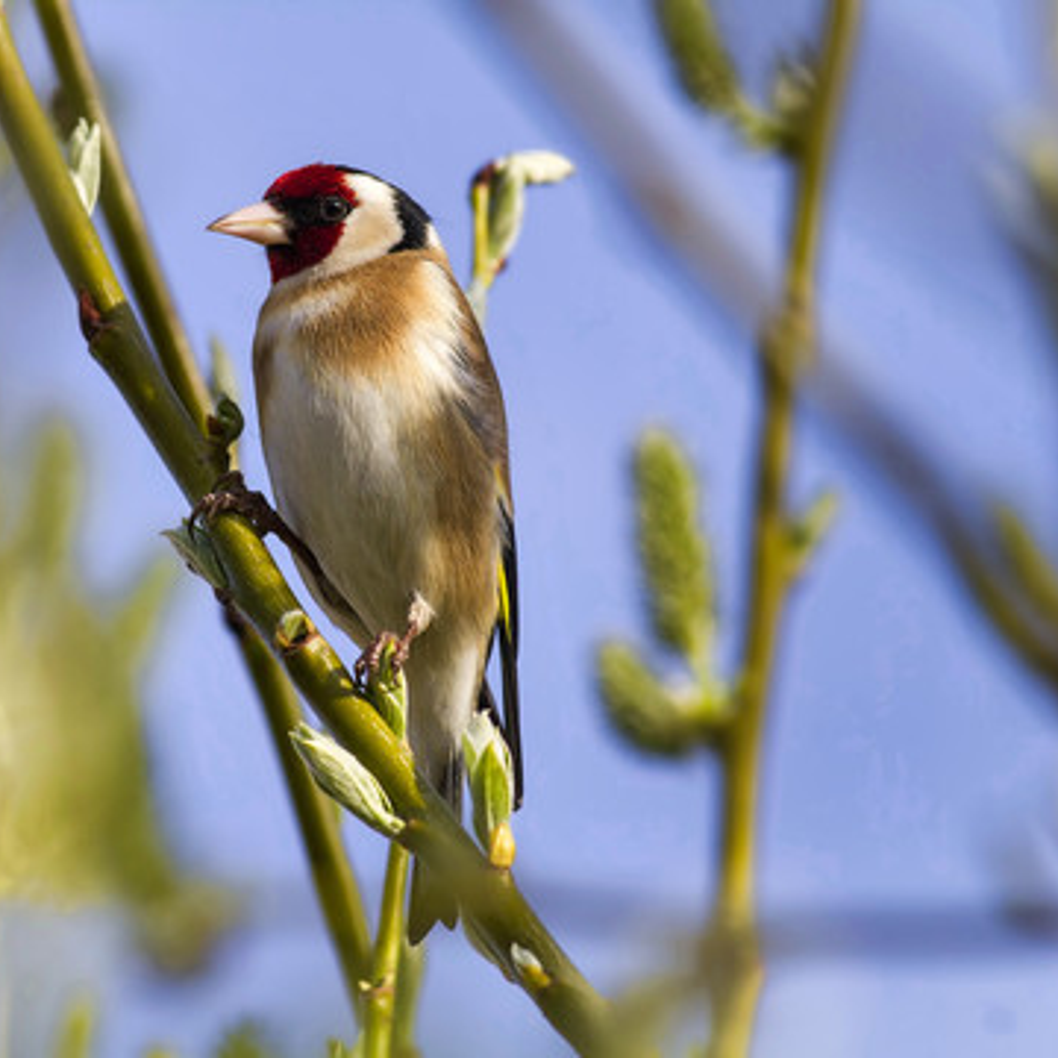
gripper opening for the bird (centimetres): 3.6
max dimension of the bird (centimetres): 11.8
